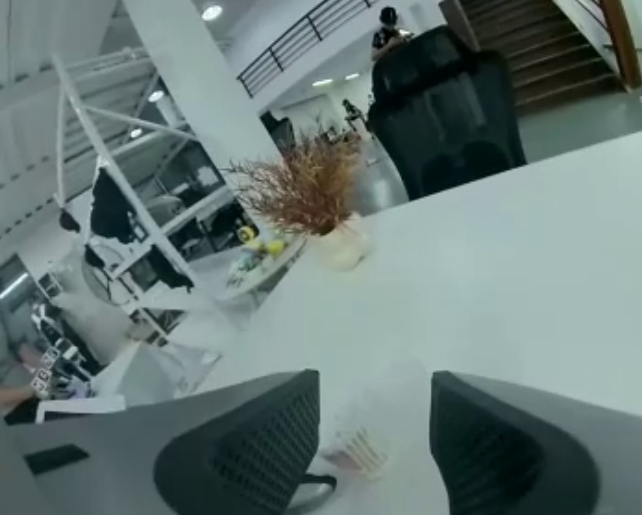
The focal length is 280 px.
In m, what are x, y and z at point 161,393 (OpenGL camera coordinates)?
(-0.788, -0.658, -1.258)

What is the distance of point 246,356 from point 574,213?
0.54 m

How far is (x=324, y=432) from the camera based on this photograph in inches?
10.54

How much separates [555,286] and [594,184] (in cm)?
21.0

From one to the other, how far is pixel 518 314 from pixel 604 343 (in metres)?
0.09

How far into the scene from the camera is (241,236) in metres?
1.37

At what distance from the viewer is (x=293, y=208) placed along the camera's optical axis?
44.1 centimetres

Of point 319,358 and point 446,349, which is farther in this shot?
point 319,358

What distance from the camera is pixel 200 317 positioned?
109.11 inches

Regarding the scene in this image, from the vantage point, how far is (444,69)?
27.52 inches

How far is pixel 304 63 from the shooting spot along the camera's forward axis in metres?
5.46

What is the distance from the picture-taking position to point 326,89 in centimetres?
593.2

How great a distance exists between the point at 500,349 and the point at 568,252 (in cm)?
14.4

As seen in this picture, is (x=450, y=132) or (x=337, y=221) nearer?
(x=337, y=221)

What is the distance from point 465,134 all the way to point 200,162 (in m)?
6.55

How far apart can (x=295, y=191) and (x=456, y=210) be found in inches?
11.04

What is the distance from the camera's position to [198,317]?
9.115ft

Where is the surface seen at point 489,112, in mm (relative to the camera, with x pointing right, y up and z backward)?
(507, 450, -693)

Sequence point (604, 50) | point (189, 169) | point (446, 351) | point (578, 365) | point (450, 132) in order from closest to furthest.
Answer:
point (578, 365) → point (446, 351) → point (450, 132) → point (604, 50) → point (189, 169)

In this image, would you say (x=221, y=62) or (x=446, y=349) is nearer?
(x=446, y=349)

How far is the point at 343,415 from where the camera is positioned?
0.27m

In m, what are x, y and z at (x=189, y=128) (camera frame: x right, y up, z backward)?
(-0.709, 0.655, -1.360)

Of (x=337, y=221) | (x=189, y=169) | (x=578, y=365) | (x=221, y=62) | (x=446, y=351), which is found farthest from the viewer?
(x=189, y=169)
